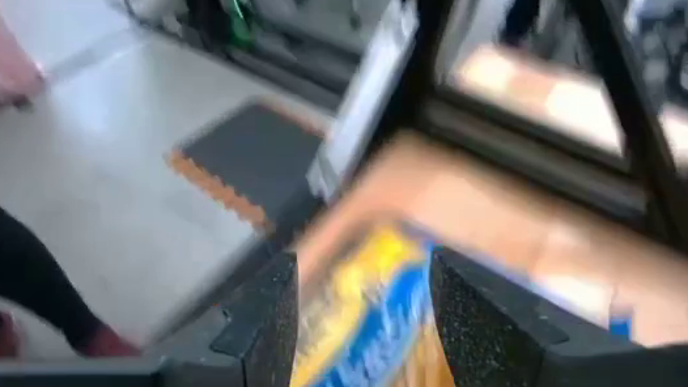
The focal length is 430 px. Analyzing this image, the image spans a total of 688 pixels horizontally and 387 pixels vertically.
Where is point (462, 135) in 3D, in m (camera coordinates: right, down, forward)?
(0.103, -0.051, 0.378)

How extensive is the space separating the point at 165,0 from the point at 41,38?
67.3cm

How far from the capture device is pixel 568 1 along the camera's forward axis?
0.869 ft

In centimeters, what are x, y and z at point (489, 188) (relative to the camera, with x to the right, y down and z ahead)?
(12.0, -0.4, 35.9)

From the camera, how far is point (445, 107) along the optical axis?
1.302ft

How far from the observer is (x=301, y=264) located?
0.293 metres

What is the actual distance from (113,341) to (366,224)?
0.991 metres

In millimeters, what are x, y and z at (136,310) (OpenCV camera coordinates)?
(-564, 318, 1099)

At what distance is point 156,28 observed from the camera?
6.879 feet

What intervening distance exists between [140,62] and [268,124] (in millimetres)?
744

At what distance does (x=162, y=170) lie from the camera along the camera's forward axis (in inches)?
56.80

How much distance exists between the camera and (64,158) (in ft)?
4.733

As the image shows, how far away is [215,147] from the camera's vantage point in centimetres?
154.8

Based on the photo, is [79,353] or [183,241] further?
[183,241]

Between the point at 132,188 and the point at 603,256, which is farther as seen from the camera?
the point at 132,188

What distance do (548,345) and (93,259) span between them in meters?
1.371

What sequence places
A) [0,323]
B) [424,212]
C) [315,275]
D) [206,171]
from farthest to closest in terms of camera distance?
[206,171] > [0,323] > [424,212] > [315,275]

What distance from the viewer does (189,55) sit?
1.949m

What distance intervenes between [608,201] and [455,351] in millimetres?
310

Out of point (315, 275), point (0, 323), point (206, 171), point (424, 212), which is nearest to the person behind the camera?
point (315, 275)

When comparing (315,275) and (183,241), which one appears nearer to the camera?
(315,275)

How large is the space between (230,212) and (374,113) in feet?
3.649

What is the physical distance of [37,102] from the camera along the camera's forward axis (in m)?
1.647
